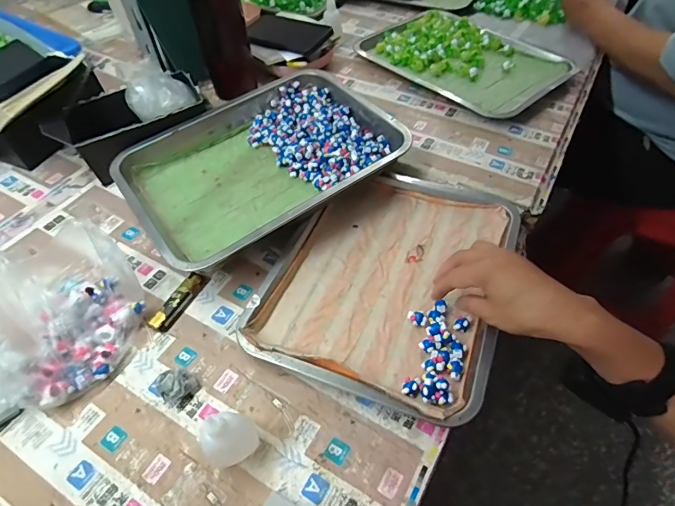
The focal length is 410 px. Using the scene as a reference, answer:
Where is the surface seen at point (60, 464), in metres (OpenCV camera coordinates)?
(-0.249, 0.191, 0.375)

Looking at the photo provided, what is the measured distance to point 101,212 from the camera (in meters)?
0.579

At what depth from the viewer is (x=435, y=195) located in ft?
1.813

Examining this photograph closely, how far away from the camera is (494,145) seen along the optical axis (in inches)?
23.34

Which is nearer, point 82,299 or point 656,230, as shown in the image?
point 82,299

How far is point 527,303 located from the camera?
0.341m

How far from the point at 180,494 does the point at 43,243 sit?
37.6 cm

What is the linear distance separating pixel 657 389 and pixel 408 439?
0.214m

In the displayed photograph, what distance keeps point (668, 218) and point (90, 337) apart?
3.566 feet

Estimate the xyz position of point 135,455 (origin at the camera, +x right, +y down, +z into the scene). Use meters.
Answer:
(-0.184, 0.185, 0.377)

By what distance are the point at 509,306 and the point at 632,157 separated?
646 millimetres

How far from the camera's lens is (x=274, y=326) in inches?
17.63

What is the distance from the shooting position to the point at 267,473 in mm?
362

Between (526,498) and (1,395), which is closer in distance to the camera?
(1,395)

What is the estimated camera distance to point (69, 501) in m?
0.356

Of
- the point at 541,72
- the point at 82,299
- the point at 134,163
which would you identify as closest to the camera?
the point at 82,299

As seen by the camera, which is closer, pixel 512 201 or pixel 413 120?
pixel 512 201

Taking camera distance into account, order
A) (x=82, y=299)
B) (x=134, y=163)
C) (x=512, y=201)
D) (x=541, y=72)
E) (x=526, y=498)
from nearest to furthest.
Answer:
(x=82, y=299) < (x=512, y=201) < (x=134, y=163) < (x=541, y=72) < (x=526, y=498)

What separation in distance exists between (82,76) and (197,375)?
19.06 inches

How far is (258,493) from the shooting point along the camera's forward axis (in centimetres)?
35.1

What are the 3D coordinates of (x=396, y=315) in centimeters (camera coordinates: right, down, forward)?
(6.7, 7.1, 45.5)

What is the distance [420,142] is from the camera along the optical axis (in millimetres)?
608

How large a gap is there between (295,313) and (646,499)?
95.2 centimetres
